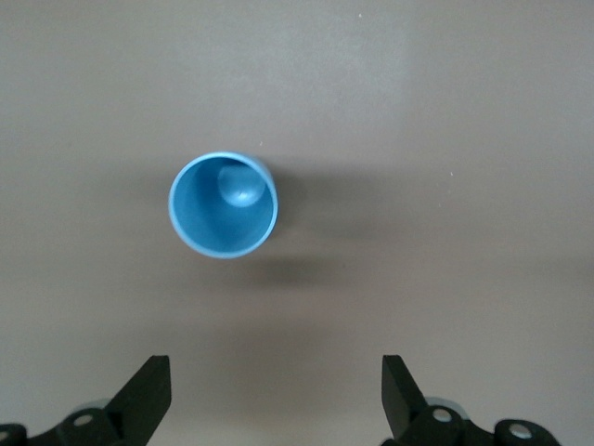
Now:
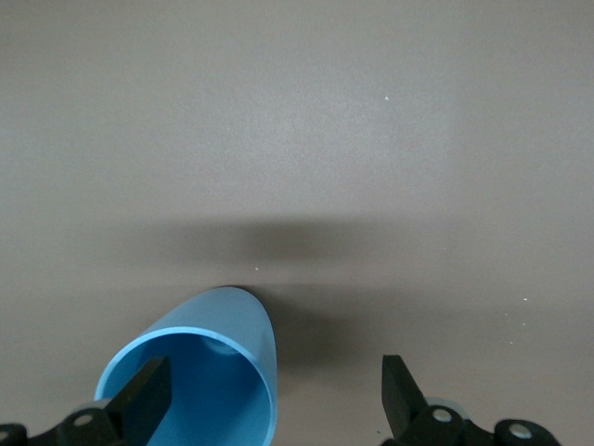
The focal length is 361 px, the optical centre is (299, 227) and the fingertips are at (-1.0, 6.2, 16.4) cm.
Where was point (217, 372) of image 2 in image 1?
[233, 215]
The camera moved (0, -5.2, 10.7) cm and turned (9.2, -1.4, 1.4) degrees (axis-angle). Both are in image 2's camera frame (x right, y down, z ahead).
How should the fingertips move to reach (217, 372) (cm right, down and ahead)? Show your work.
Same point in image 1: (233, 215)
Lens distortion: small
Corrected for the turn = (233, 215) rotated by (-9.2, 1.4, -1.4) degrees = (242, 275)
Parallax in y = 275 - 372 = -97 px
Pixels from centre = 275 - 227 = 48 px
Depth = (focal length × move down - pixels from centre × move ahead) / parallax = (361 × (-5.2) - 48 × 10.7) / (-97) = (-1877.2 - 513.6) / (-97) = -2390.8 / (-97) = 24.6 cm
Right of the camera = (x - centre x) × depth / focal length = (217 - 299) × 24.6 / 361 = -5.6 cm
Down from the camera = (y - centre y) × depth / focal length = (372 - 227) × 24.6 / 361 = 9.9 cm
From the fingertips = (right, down, depth) - fingertips = (-5.6, 9.9, 24.6) - (-1.0, 6.2, 16.4) = (-4.6, 3.7, 8.2) cm
Is that point where the fingertips would close? no
